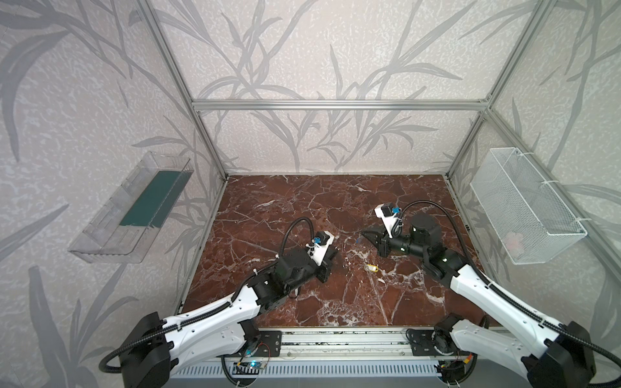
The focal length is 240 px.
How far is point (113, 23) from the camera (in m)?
0.63
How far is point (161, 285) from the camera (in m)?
0.82
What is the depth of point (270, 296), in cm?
55.8
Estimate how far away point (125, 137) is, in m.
0.67
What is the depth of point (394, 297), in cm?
85.3
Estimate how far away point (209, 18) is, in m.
0.75
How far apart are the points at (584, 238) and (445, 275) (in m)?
0.39
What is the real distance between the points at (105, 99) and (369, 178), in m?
1.01
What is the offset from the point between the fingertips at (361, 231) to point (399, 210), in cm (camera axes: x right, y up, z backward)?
8.5, 7.3, 10.6
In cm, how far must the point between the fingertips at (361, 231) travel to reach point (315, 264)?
18.1
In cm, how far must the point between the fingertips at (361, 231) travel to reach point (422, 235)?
20.4
